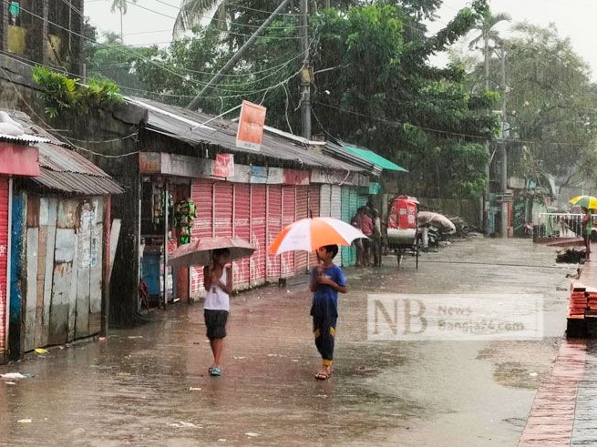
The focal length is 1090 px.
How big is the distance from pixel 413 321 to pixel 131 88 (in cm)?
3939

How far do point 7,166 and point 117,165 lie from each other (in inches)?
224

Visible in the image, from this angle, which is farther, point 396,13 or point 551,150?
point 551,150

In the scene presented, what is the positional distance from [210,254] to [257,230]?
13023 mm

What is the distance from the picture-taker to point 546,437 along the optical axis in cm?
904

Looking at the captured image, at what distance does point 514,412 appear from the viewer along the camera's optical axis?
34.4ft

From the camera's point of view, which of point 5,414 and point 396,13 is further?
point 396,13

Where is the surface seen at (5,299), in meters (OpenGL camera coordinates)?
(-3.64, -0.95, -13.33)

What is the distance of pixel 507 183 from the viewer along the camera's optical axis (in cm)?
6426

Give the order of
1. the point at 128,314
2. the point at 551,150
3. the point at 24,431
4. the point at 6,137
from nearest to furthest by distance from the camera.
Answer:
the point at 24,431 < the point at 6,137 < the point at 128,314 < the point at 551,150

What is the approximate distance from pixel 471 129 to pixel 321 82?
19.3 feet

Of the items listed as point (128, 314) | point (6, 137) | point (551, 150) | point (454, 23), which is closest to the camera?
point (6, 137)

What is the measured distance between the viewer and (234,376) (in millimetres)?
12371

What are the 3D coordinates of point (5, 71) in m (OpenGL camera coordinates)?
(-4.59, 2.39, -16.81)

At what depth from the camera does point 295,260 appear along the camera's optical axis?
29.0 meters

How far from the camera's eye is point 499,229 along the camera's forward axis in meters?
60.2

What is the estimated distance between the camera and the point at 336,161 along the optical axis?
104 ft

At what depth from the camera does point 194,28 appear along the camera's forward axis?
1743 inches

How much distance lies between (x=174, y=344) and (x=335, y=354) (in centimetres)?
236

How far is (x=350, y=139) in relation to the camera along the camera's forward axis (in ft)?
135

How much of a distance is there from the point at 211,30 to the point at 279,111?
5.68 meters

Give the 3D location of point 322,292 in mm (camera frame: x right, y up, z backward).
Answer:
(265, -781, -12273)

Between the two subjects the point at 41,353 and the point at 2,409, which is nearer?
the point at 2,409
